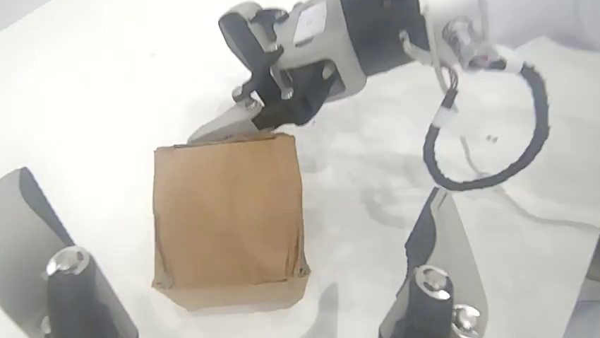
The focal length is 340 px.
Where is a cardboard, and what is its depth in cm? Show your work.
Position in the image: (225, 204)
Edge pixels: (154, 224), (302, 220)
Size in the image = √((302 − 154)² + (224 − 220)²) = 148 px
True size ≈ 7.5 cm
Distance = focal length × true size / size in the image = 340 × 7.5 / 148 = 17.2 cm
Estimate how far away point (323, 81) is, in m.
0.19
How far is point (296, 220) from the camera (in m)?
0.17
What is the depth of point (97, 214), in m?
0.27
